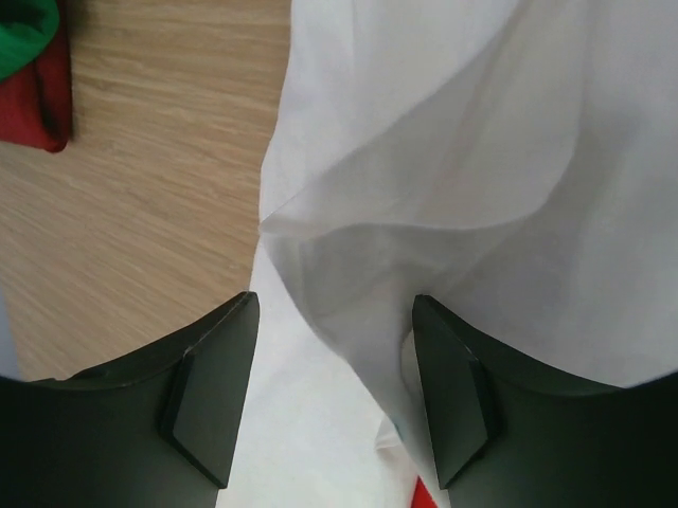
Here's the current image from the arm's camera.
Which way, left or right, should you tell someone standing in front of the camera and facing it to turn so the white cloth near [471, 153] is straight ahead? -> left
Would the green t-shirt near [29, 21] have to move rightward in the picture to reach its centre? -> yes
